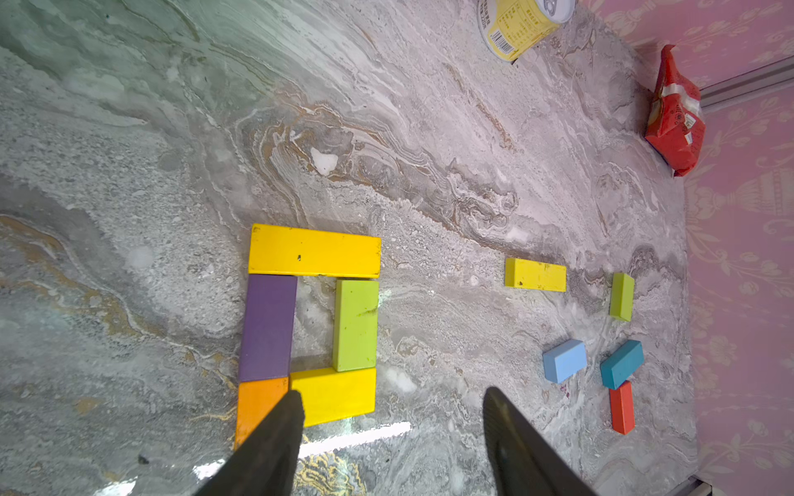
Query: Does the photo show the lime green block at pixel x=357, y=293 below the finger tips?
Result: No.
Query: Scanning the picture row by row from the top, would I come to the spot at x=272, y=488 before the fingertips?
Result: No.
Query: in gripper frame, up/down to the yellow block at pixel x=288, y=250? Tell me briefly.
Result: Just 0.2 centimetres up.
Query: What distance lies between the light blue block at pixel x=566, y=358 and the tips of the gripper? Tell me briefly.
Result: About 31.0 centimetres.
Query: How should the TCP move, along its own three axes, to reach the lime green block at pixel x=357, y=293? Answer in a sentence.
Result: Move 2.7 centimetres left, 3.5 centimetres down and 10.5 centimetres forward.
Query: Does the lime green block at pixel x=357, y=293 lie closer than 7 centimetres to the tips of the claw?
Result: No
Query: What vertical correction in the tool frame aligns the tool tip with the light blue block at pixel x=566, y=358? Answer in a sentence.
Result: The up/down offset of the light blue block at pixel x=566, y=358 from the tool axis, in the tool frame, is 16.8 centimetres down.
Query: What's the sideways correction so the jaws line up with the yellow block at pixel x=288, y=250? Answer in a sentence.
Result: I'd say 6.9 centimetres left.
